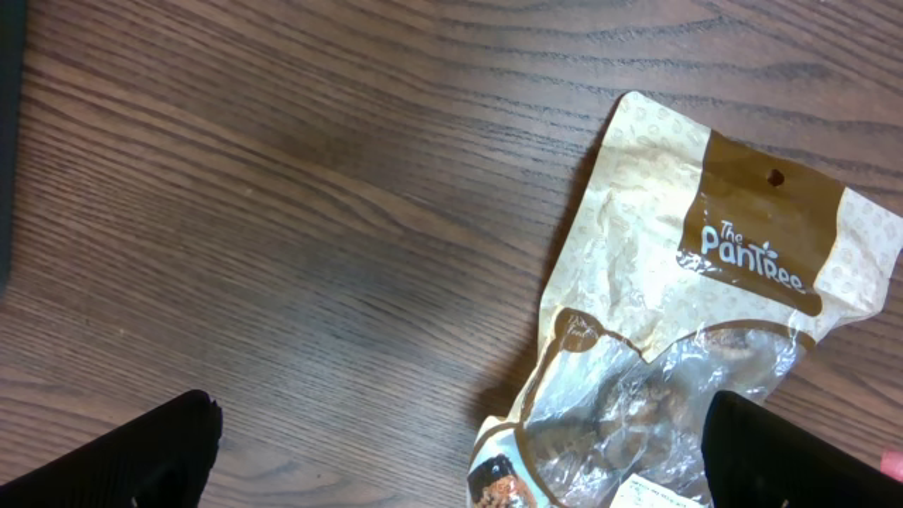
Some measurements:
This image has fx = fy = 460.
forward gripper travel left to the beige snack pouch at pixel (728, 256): 102 mm
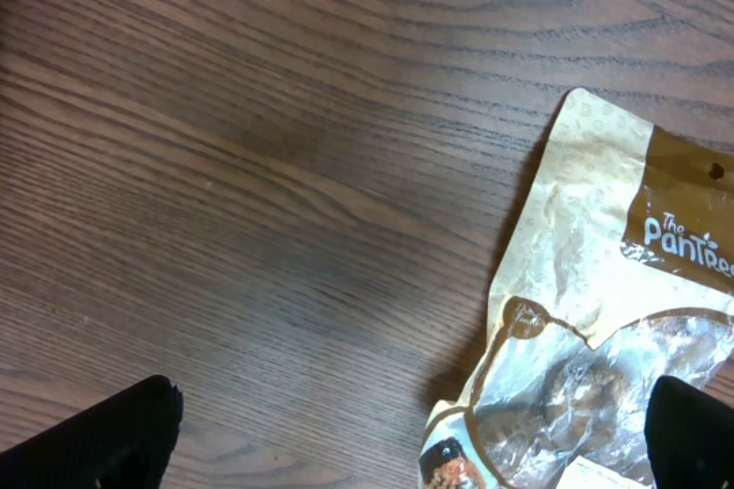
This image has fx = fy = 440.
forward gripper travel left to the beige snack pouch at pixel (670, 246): 103 mm
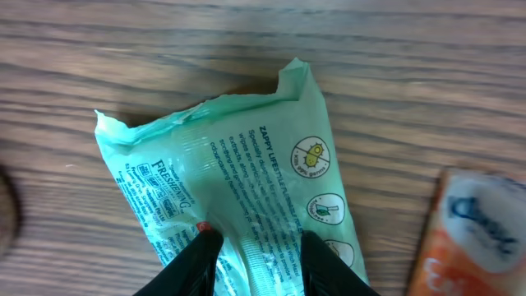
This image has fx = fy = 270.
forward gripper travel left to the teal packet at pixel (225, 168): 7 mm
